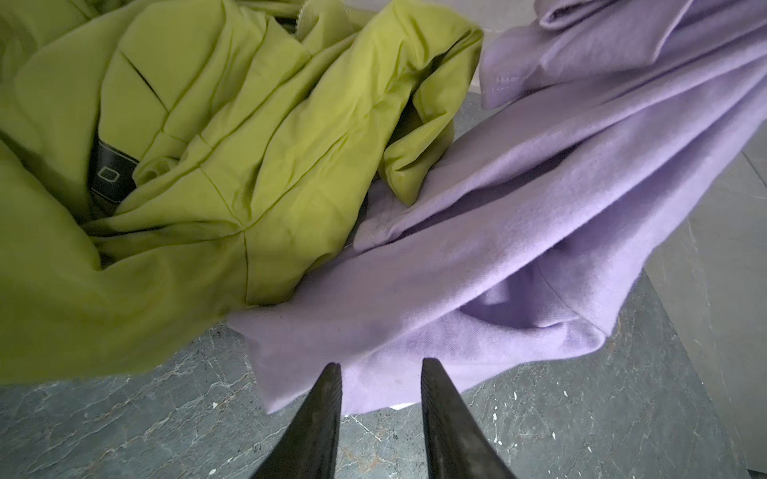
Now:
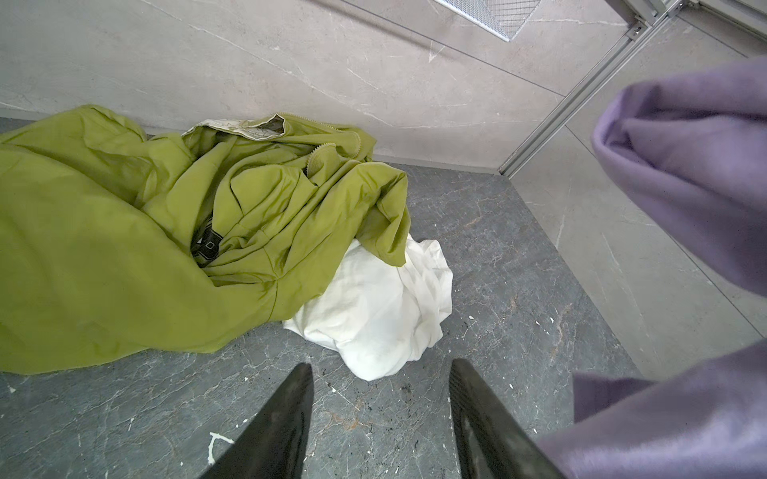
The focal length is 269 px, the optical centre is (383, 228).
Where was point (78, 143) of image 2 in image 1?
out of view
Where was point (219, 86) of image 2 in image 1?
out of view
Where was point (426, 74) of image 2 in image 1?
out of view
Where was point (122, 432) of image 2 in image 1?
out of view
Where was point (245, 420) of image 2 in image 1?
[214, 469]
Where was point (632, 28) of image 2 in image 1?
out of view
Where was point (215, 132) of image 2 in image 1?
out of view
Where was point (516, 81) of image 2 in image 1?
out of view
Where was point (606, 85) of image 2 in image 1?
out of view
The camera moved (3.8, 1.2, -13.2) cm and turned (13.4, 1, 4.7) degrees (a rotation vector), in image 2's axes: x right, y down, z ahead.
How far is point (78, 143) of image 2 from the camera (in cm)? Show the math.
Match in image 1: out of view, so can't triangulate
Depth by eye ~ 28.2 cm
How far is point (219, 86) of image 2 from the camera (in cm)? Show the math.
Match in image 1: out of view, so can't triangulate
Depth by eye ~ 42.1 cm
